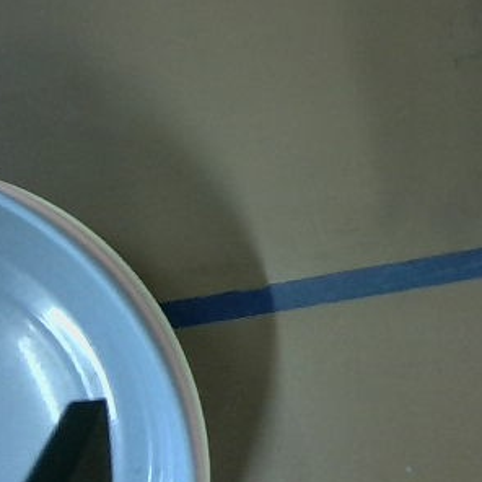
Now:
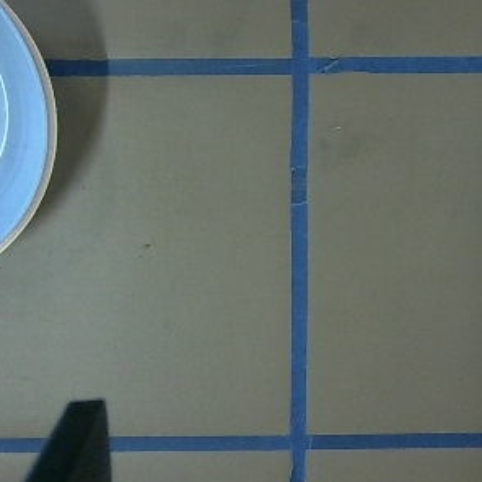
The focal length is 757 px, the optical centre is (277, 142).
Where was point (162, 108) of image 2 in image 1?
[374, 353]
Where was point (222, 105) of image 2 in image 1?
[478, 331]
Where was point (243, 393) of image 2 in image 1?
out of view
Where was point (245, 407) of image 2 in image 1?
out of view
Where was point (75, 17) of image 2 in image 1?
[206, 223]
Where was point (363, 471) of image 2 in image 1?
out of view
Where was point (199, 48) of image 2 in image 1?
[421, 239]
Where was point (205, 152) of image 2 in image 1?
[464, 418]
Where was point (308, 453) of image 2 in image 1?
out of view
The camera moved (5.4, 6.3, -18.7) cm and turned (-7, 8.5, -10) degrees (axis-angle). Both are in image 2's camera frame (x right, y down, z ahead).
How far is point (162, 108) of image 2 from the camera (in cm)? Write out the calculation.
Same point in image 1: (374, 353)
Lens distortion: small
Without the rotation = (374, 353) rotated by (7, -8.5, 10) degrees = (232, 259)
Disparity in y = 259 - 108 = 151 px
Pixels from centre = 259 - 142 = 117 px
Depth = (focal length * move down - pixels from centre * move ahead) / disparity = (757 * 6.3 - 117 * (-18.7)) / 151 = (4769.1 - (-2187.9)) / 151 = 6957 / 151 = 46.1 cm
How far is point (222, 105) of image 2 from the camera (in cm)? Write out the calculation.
Same point in image 1: (478, 331)
Lens distortion: small
Without the rotation = (478, 331) rotated by (7, -8.5, 10) degrees = (333, 253)
Disparity in y = 253 - 105 = 148 px
Pixels from centre = 253 - 142 = 111 px
Depth = (focal length * move down - pixels from centre * move ahead) / disparity = (757 * 6.3 - 111 * (-18.7)) / 148 = (4769.1 - (-2075.7)) / 148 = 6844.8 / 148 = 46.2 cm
